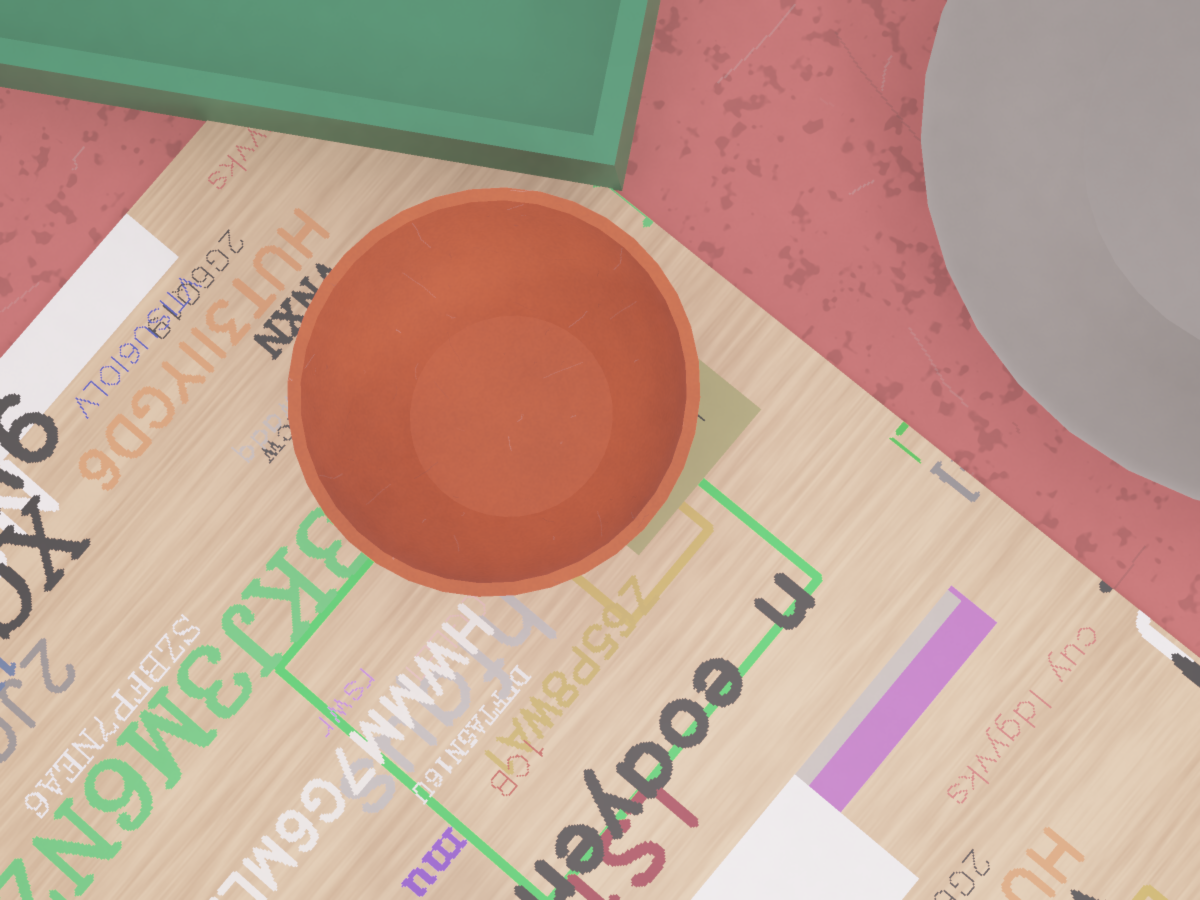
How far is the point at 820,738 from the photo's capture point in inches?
22.00

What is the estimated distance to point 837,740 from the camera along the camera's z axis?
1.832 feet

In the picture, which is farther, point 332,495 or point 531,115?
point 531,115

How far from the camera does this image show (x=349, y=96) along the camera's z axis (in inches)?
22.52

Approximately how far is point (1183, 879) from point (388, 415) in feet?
0.691

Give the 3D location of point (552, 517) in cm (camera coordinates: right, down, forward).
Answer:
(-1.1, 1.6, 56.6)

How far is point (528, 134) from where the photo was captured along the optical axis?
0.567 metres

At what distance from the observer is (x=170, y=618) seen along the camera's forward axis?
1.894 feet

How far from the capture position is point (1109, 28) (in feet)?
1.888

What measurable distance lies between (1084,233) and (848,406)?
0.068 m

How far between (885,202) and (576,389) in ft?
0.283

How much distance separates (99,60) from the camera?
1.901 ft

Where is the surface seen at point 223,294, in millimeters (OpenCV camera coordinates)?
(-91, -38, 589)

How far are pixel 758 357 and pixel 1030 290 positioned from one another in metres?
0.065

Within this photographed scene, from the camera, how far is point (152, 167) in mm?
597

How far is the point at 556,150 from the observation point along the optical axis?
565 millimetres

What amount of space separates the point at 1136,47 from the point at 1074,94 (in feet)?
0.063

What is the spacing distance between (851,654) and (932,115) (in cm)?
12.5

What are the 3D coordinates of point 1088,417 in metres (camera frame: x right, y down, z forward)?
(0.109, -0.007, 0.545)
